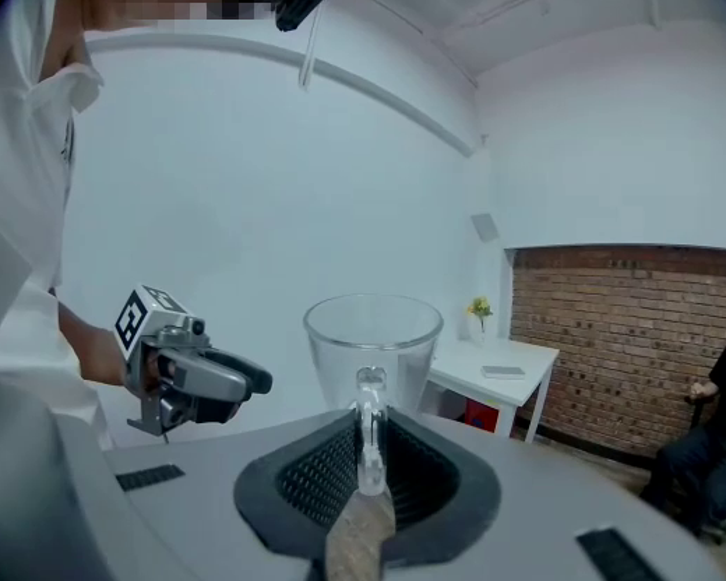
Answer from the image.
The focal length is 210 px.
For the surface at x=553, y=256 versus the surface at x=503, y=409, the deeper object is the surface at x=553, y=256.
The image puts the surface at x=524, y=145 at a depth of 111 centimeters.
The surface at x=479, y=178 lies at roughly 126 centimeters from the camera.
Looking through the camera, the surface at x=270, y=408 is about 70 centimeters away.
